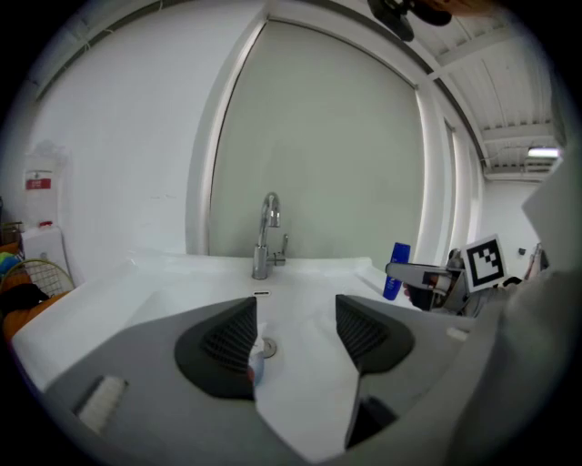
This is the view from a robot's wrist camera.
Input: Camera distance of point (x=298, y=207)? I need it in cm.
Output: About 62.4 cm
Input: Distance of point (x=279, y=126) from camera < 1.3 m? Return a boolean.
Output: True
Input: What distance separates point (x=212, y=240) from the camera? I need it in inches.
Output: About 21.9 in
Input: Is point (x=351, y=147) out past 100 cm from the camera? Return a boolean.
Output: False
